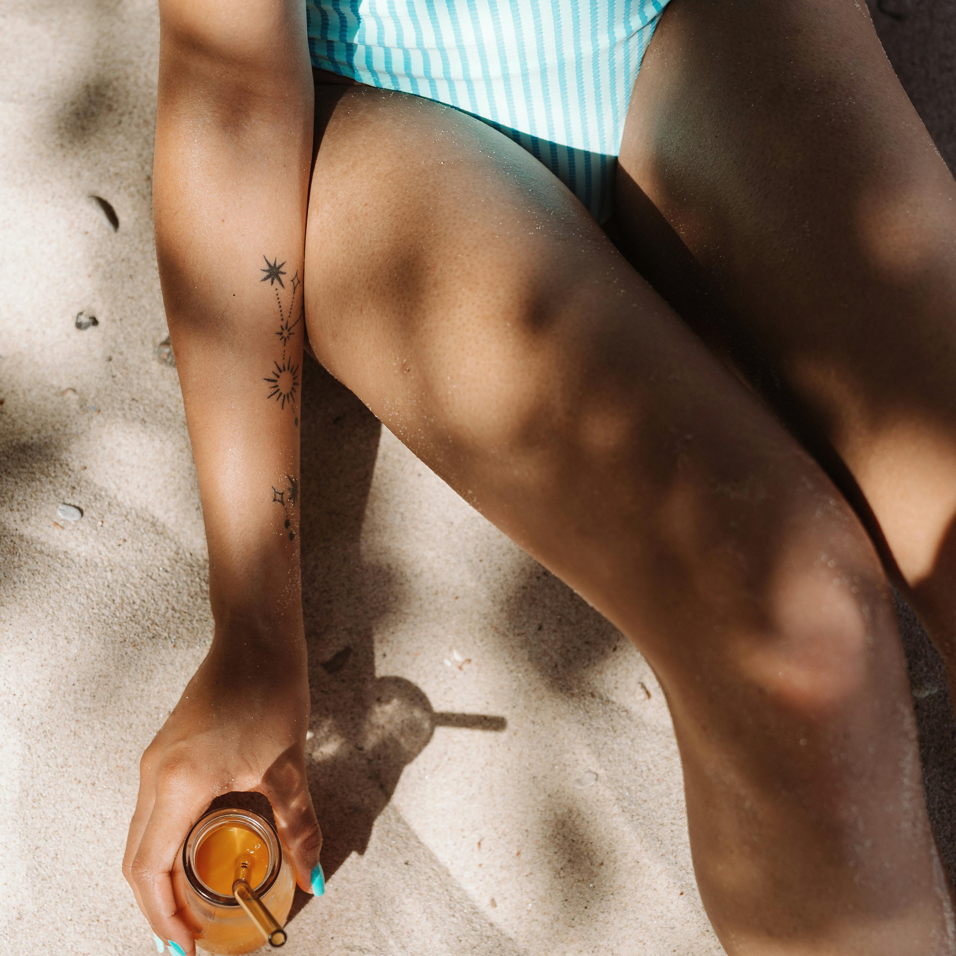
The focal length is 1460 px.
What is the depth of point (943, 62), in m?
1.01
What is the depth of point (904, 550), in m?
0.69
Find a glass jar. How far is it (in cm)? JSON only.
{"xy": [227, 867], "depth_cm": 74.0}
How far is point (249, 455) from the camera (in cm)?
74.3
